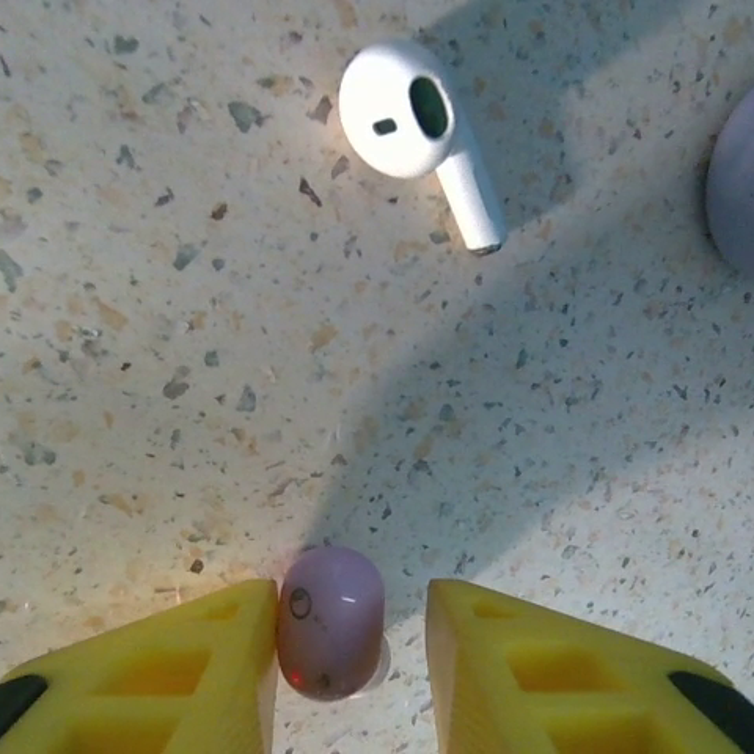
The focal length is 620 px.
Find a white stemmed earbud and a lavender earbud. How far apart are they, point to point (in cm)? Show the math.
White stemmed earbud: at (402, 118), depth ~ 6.7 cm
Lavender earbud: at (330, 621), depth ~ 8.3 cm
Difference in the image plane ~ 6.2 cm
Depth difference = 8.3 - 6.7 = 1.6 cm
Total distance = sqrt(difference in the image plane**2 + depth difference**2) = sqrt(6.2**2 + 1.6**2) = 6.4 cm
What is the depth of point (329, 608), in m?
0.084
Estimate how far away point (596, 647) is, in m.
0.069
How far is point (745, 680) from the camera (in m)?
0.166
